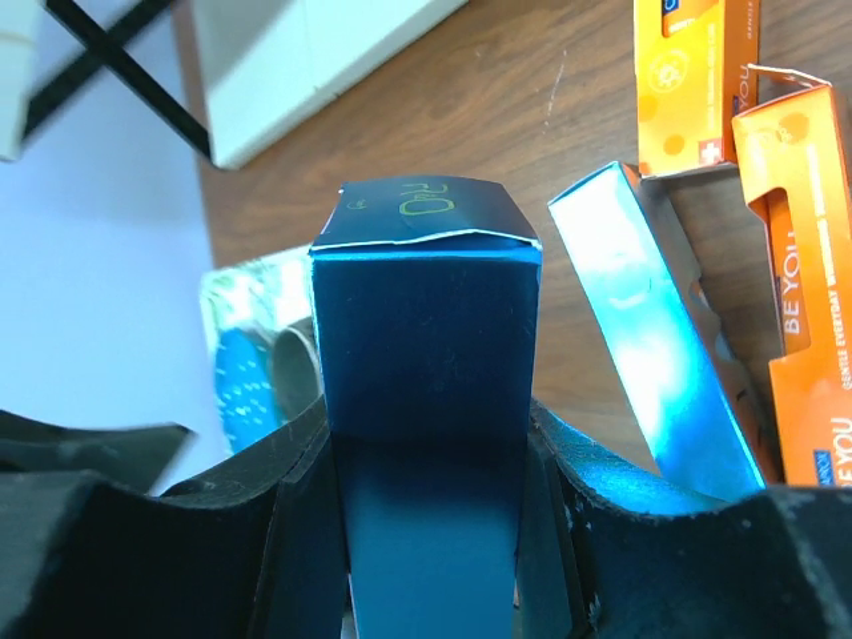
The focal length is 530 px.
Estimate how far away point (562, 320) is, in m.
0.316
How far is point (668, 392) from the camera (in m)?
0.223
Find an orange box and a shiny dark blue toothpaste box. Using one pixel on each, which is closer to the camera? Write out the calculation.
Orange box: at (696, 45), depth ≈ 20.8 cm
Shiny dark blue toothpaste box: at (427, 262), depth ≈ 8.5 cm
Comparison: 8.5 < 20.8
Closer: shiny dark blue toothpaste box
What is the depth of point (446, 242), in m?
0.086
